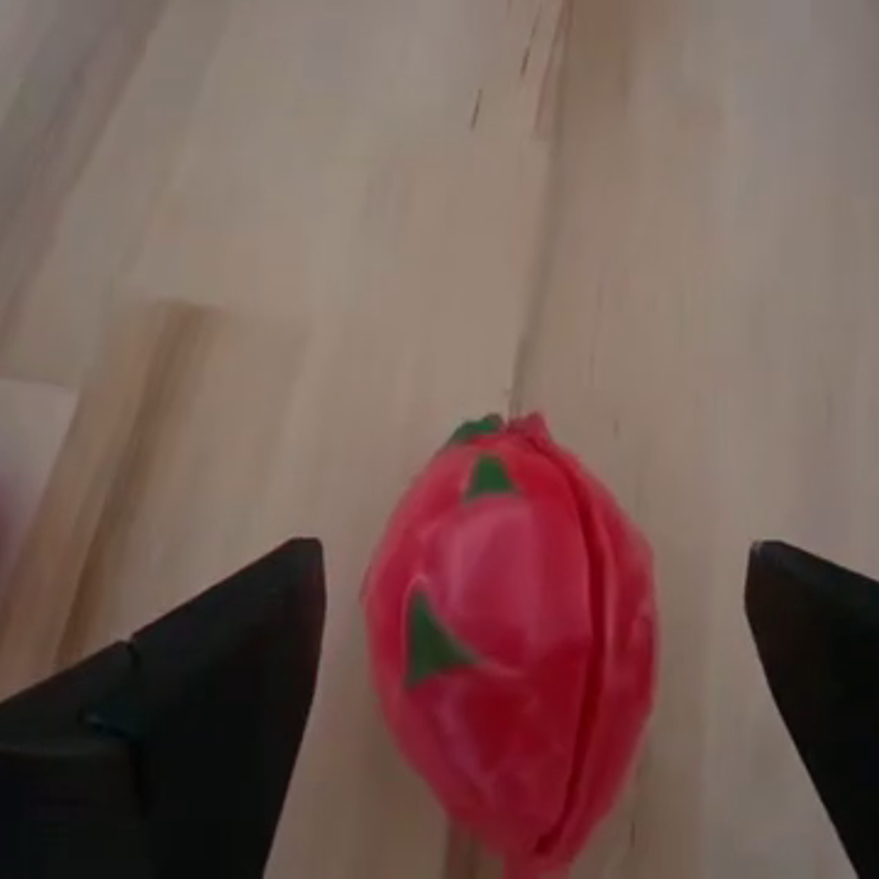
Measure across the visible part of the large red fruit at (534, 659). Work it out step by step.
Real size ≈ 5.2 cm
Opposite edges: (399, 509), (628, 763)
Apparent size = sqrt((628 - 399)^2 + (763 - 509)^2) = 342 px
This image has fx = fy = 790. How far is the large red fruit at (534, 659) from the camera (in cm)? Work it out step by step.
Depth = focal length * real size / apparent size = 790 * 5.2 / 342 = 12.0 cm
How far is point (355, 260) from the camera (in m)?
0.19
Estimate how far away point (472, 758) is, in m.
0.11
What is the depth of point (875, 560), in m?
0.17
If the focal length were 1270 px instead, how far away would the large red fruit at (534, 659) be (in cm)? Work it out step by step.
Depth = focal length * real size / apparent size = 1270 * 5.2 / 342 = 19.3 cm
